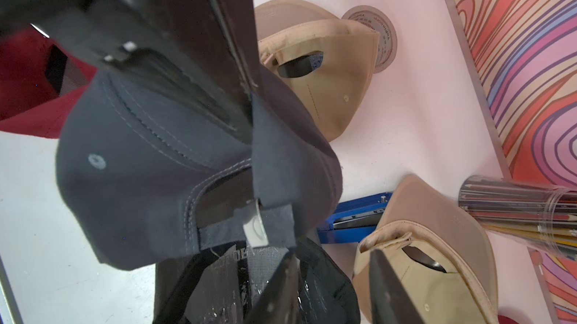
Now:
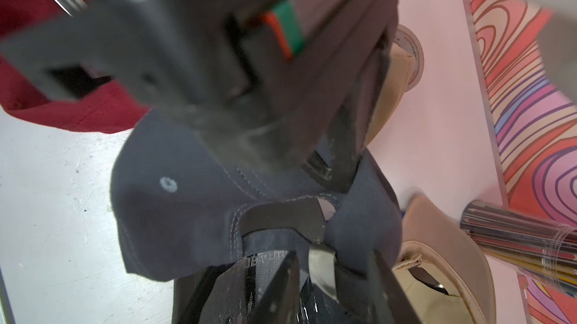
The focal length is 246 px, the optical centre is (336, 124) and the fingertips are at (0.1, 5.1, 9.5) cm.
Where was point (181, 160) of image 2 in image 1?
[103, 133]
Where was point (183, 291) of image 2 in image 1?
[163, 280]
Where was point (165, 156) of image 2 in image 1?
[91, 131]
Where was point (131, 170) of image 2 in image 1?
[66, 154]
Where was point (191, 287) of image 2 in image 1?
[172, 276]
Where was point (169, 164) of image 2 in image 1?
[95, 141]
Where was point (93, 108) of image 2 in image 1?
[60, 112]
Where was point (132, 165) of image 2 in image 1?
[67, 150]
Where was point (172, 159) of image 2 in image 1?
[96, 135]
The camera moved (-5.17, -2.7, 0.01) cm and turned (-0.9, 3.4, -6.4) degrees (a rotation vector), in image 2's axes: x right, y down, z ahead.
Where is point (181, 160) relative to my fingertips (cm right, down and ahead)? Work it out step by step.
In image 1: (103, 133)
Lens distortion: small
With the camera's turn undone = (103, 133) rotated by (0.9, -3.4, 6.4) degrees = (74, 101)
Parallax in x = 74 - 181 = -107 px
Pixels from centre = 74 - 336 = -262 px
Depth = (focal length × move right - pixels from centre × move ahead) / parallax = (246 × (-5.17) - (-262) × 0.01) / (-107) = (-1271.82 - (-2.62)) / (-107) = -1269.2 / (-107) = 11.9 cm
Right of the camera = (x - centre x) × depth / focal length = (181 - 336) × 11.9 / 246 = -7.5 cm
Down from the camera = (y - centre y) × depth / focal length = (160 - 124) × 11.9 / 246 = 1.7 cm
Offset = (right, down, depth) - fingertips = (-7.5, 1.7, 11.9) - (0.1, 5.1, 9.5) = (-7.6, -3.4, 2.4) cm
Between the fingers? no
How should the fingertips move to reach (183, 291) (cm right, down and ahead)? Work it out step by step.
In image 1: (163, 280)
Lens distortion: small
With the camera's turn undone = (163, 280) rotated by (0.9, -3.4, 6.4) degrees = (125, 260)
Parallax in x = 125 - 183 = -58 px
Pixels from centre = 125 - 336 = -211 px
Depth = (focal length × move right - pixels from centre × move ahead) / parallax = (246 × (-5.17) - (-211) × 0.01) / (-58) = (-1271.82 - (-2.11)) / (-58) = -1269.71 / (-58) = 21.9 cm
Right of the camera ≈ -13.7 cm
Down from the camera ≈ 13.9 cm
Offset = (right, down, depth) - fingertips = (-13.7, 13.9, 21.9) - (0.1, 5.1, 9.5) = (-13.8, 8.8, 12.4) cm
Between the fingers? no
